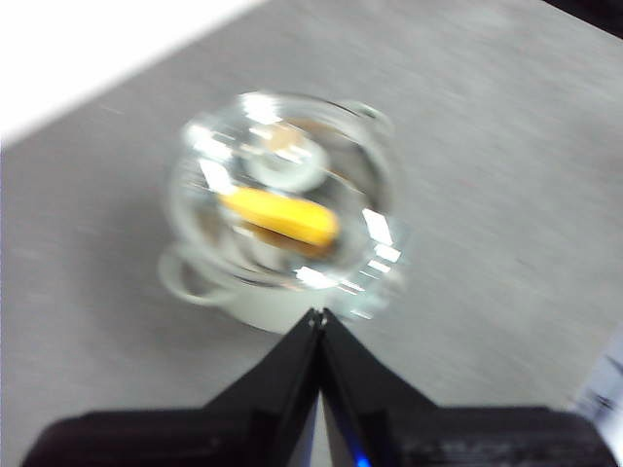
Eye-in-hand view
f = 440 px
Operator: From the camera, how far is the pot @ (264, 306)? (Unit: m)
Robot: Maybe 0.438 m.
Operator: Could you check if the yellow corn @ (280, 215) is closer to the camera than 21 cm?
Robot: no
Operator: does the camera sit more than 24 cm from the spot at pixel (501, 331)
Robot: yes
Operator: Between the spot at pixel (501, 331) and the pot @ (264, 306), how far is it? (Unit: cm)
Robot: Straight line: 28.0 cm.
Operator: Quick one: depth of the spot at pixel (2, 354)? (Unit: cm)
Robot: About 50.6 cm from the camera.
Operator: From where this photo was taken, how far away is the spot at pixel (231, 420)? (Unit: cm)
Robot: 5.5 cm from the camera.
